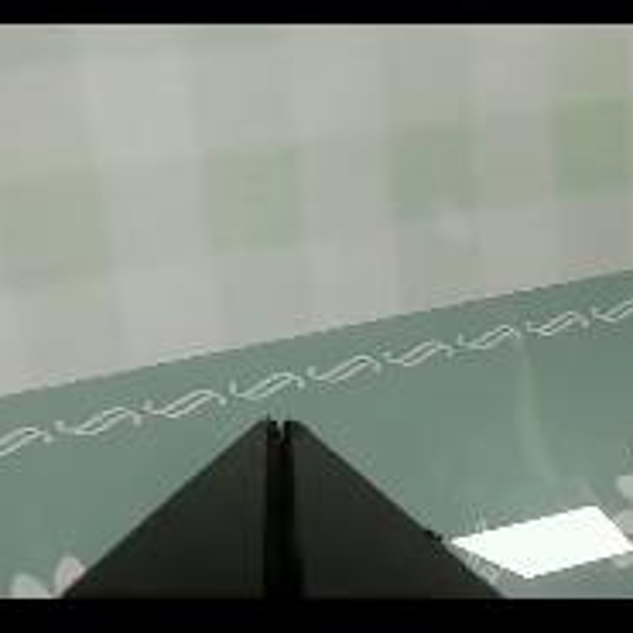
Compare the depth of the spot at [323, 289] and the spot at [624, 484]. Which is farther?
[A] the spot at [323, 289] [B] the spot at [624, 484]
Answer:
B
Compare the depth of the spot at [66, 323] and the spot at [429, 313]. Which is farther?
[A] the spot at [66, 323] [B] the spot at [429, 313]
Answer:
B
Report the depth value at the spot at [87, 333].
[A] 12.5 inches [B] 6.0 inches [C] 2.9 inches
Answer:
A
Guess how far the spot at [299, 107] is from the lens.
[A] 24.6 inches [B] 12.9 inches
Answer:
B
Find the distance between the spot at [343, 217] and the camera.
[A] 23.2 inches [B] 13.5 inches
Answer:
B
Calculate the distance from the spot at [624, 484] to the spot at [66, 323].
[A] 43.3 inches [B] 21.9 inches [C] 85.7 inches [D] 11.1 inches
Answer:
D
